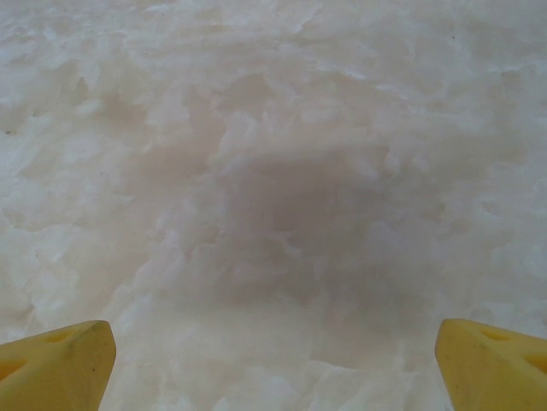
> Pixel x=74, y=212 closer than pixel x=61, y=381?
Nope
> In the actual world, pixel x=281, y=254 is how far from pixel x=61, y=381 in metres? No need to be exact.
0.12
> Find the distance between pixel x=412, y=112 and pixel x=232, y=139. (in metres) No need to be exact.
0.11
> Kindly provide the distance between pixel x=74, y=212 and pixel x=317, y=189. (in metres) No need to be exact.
0.14
